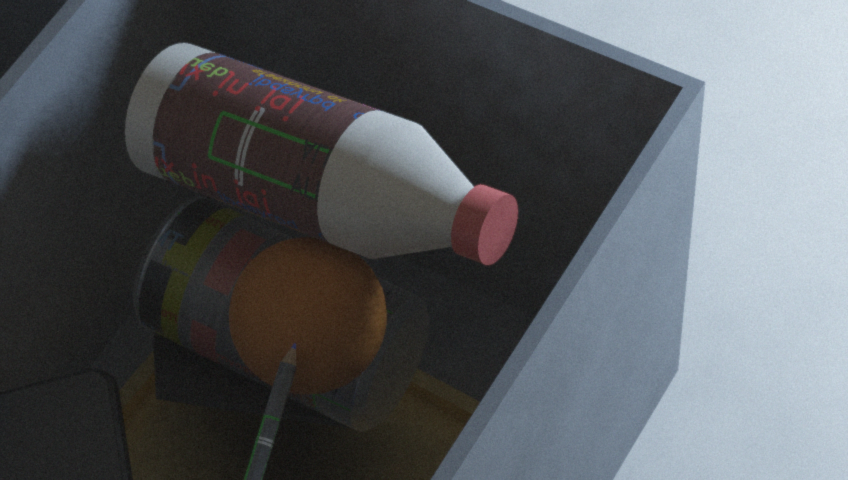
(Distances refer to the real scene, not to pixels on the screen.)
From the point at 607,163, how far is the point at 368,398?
14.7 centimetres

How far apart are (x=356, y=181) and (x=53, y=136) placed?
0.160m

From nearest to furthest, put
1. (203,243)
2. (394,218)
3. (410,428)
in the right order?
(394,218), (203,243), (410,428)

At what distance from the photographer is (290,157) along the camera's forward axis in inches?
38.62

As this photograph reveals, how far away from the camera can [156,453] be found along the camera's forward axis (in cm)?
114.2

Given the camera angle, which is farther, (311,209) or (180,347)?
(180,347)

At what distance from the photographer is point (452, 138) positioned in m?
1.104

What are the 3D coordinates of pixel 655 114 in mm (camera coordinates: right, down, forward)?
(98, -53, 1011)

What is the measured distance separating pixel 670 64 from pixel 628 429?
0.246 m

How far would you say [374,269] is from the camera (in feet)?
3.951

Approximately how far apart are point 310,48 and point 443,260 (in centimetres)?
14.2

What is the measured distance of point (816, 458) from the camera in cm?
113.5

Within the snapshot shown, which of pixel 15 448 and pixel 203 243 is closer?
pixel 15 448

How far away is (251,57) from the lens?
1.141m

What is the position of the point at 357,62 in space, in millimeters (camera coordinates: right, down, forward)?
(-30, -81, 1098)

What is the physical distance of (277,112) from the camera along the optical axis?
3.251 ft

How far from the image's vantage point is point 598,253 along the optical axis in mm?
943
